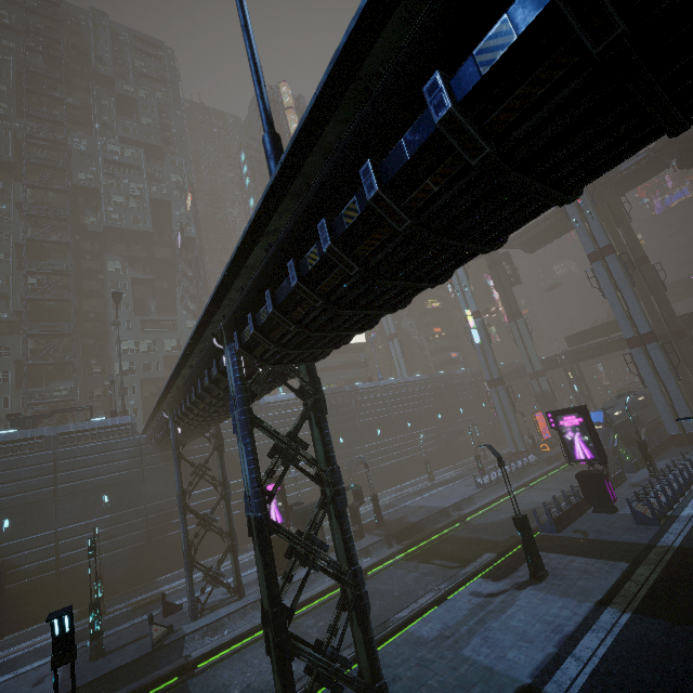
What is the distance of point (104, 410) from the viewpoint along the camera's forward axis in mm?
42719

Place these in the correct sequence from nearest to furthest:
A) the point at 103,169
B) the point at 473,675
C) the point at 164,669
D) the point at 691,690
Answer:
the point at 691,690, the point at 473,675, the point at 164,669, the point at 103,169

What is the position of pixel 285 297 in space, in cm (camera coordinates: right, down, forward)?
(-135, -109, 765)

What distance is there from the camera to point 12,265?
4222cm

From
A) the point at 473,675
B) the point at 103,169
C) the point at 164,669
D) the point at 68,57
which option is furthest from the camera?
the point at 68,57

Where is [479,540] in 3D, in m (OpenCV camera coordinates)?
(8.90, 13.04, 23.25)

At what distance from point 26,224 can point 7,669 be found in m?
45.5

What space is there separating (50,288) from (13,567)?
101ft

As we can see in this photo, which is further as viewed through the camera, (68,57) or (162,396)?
(68,57)

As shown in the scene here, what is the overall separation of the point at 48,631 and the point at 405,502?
2814cm

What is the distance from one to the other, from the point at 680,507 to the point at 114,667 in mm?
29022

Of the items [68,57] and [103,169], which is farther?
[68,57]

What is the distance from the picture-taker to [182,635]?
1752 centimetres

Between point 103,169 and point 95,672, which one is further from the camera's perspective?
point 103,169

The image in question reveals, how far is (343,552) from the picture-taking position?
10906mm

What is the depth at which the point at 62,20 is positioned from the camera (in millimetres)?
54750

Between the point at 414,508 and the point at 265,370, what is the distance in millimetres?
25391

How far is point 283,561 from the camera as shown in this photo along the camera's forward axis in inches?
900

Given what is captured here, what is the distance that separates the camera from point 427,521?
27.6 m

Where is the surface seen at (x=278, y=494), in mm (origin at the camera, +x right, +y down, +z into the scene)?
(-4752, 10377, 24328)

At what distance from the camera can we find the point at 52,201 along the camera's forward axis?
46094 mm

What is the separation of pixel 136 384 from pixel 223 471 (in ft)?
101

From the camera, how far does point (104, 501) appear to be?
28.9 meters
